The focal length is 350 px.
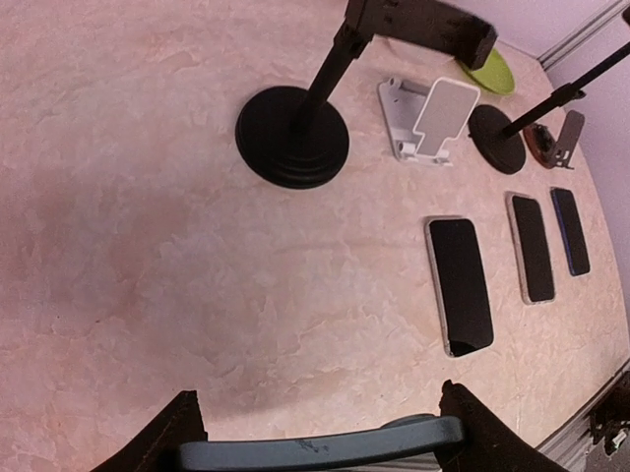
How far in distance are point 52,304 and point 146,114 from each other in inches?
7.43

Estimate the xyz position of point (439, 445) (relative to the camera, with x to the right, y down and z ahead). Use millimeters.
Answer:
(28, 48, 66)

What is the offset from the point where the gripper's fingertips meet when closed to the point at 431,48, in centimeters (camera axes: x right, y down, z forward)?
(5.8, -14.8, 6.0)

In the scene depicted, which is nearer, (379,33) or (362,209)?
(379,33)

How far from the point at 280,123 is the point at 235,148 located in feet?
0.157

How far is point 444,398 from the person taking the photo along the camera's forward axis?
8.7cm

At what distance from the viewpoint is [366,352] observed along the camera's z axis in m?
0.296

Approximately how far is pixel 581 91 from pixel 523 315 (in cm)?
29.9

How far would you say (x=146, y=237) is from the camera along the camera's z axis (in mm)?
259

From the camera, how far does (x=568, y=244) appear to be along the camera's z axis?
452 mm

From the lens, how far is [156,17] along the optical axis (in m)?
0.320

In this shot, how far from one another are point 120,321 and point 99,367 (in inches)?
1.62

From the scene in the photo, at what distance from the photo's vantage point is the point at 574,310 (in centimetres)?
42.8

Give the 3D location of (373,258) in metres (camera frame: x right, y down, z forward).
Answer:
(0.054, 0.020, 0.326)

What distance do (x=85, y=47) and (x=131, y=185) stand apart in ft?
0.615

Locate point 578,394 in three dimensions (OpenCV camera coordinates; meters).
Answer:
(0.403, 0.243, 0.389)

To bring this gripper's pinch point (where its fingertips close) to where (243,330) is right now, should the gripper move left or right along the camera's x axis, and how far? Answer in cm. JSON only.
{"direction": "left", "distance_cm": 5.9}

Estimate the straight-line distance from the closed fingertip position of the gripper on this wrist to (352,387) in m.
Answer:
0.207

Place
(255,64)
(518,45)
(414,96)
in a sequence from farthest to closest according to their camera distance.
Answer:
(518,45)
(414,96)
(255,64)

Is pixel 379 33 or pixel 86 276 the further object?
pixel 86 276

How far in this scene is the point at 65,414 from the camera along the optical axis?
0.195m

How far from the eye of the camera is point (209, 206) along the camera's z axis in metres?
0.285

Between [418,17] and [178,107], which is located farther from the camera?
[178,107]

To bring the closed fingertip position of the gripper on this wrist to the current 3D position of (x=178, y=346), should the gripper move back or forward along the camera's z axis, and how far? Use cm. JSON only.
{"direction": "forward", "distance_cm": 15.0}

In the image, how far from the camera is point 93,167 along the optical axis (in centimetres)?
25.7

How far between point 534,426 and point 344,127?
43.8 cm

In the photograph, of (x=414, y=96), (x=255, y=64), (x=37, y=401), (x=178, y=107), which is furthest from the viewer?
(x=414, y=96)
